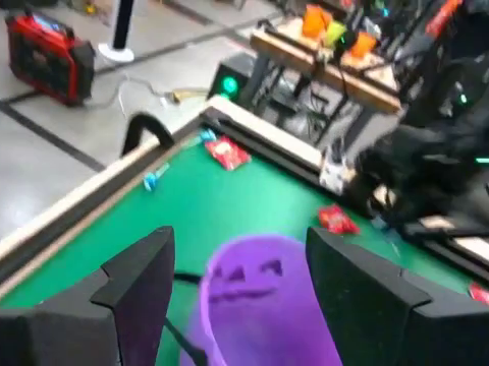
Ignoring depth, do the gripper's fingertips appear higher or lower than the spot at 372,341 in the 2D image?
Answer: In the 2D image, the gripper's fingertips appear higher than the spot at 372,341.
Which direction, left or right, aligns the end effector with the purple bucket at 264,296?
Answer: The purple bucket at 264,296? right.
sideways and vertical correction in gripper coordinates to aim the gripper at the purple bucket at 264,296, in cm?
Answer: Go 4.8 centimetres right and 20.2 centimetres down.
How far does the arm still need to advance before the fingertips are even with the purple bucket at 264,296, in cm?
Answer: The purple bucket at 264,296 is 22.7 centimetres ahead.
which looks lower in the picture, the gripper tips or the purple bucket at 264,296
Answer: The purple bucket at 264,296 is lower in the picture.
